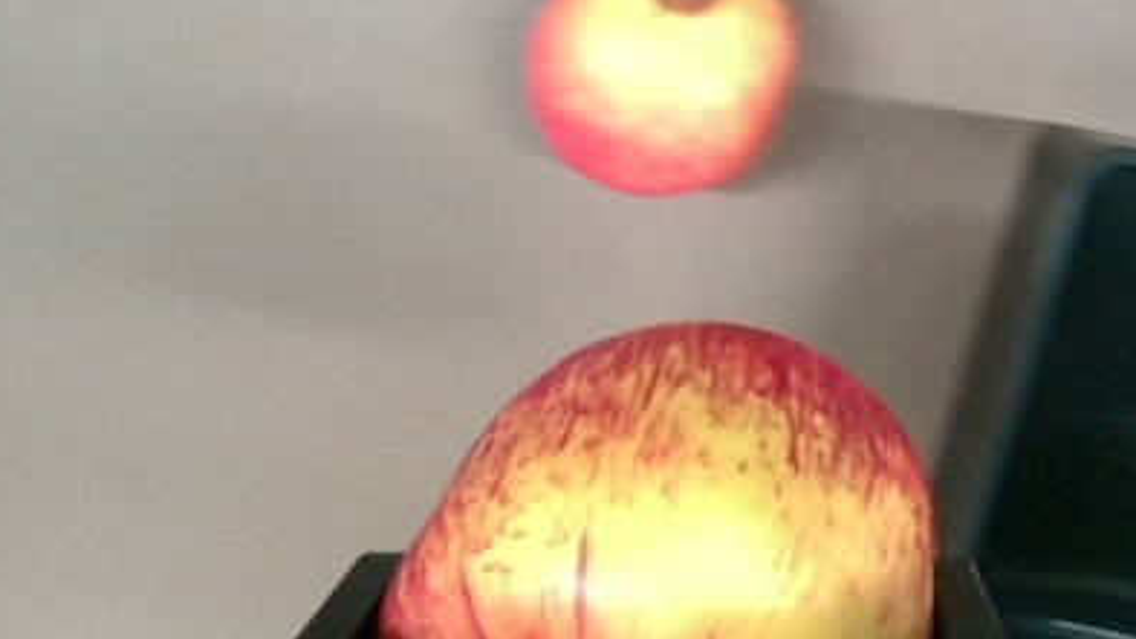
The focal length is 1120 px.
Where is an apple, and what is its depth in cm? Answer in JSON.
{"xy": [657, 608], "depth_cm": 11.9}
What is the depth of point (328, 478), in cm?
42.2
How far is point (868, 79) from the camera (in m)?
0.364
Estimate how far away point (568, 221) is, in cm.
38.7
